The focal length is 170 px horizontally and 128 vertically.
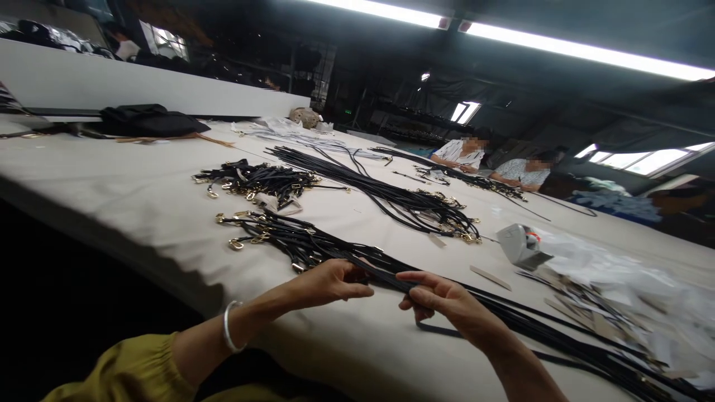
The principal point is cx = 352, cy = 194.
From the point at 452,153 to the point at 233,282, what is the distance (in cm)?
211.0

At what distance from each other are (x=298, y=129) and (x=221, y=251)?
1465 mm

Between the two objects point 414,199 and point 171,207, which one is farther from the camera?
point 414,199

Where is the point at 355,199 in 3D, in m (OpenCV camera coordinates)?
(0.014, 0.028, 0.702)

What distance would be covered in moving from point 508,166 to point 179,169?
102.16 inches

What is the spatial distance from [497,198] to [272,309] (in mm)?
1495

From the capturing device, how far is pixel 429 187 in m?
1.03

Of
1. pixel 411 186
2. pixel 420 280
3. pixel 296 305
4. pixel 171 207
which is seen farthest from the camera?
pixel 411 186

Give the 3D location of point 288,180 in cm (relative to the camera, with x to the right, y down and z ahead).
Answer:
(-24.1, -6.6, 64.4)

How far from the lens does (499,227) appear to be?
80.8cm

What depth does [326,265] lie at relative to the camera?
0.25 m

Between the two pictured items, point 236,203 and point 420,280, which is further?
point 236,203

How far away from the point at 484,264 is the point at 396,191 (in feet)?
1.47

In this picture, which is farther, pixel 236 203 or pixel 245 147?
pixel 245 147

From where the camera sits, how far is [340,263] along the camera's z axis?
25.9 cm

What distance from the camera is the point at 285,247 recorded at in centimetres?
40.7

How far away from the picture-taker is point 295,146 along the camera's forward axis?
1.11 m

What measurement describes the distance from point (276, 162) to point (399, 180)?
668 mm

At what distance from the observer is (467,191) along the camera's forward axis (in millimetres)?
1161

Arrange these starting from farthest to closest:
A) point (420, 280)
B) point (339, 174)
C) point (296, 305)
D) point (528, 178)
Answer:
point (528, 178), point (339, 174), point (420, 280), point (296, 305)

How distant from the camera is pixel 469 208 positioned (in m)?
0.91

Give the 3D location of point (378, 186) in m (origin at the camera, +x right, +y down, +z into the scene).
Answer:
(0.119, -0.049, 0.793)

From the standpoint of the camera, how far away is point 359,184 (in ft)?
2.60
